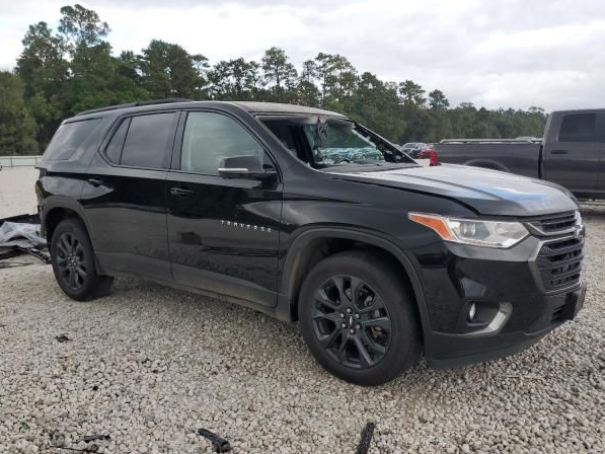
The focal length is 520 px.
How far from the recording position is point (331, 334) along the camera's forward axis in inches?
127

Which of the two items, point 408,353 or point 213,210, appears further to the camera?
point 213,210

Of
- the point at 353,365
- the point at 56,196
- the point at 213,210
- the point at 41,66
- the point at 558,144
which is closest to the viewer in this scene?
the point at 353,365

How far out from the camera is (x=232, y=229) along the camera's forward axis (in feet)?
12.0

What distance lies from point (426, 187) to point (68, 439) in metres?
2.38

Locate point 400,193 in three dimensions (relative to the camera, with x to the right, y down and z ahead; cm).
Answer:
(57, -20, 297)

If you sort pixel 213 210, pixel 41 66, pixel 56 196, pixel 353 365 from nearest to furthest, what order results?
1. pixel 353 365
2. pixel 213 210
3. pixel 56 196
4. pixel 41 66

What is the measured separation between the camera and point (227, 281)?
12.3 ft

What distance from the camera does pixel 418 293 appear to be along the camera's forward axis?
2875 millimetres

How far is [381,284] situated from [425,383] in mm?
800

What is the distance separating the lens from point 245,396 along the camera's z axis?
124 inches

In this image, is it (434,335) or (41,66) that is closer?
(434,335)

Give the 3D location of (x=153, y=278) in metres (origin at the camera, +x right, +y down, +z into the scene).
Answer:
(-1.24, 0.43, 4.30)

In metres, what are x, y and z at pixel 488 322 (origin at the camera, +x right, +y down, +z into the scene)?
(1.02, 0.52, 2.82)

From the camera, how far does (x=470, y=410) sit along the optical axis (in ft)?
9.68

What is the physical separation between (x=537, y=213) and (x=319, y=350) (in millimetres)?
1540

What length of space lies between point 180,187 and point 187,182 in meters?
0.08

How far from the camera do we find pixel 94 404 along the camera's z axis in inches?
121

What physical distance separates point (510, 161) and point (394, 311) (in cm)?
750

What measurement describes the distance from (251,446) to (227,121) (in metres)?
2.28

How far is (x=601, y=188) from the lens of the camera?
9.04m

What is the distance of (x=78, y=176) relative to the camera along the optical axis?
15.9 ft
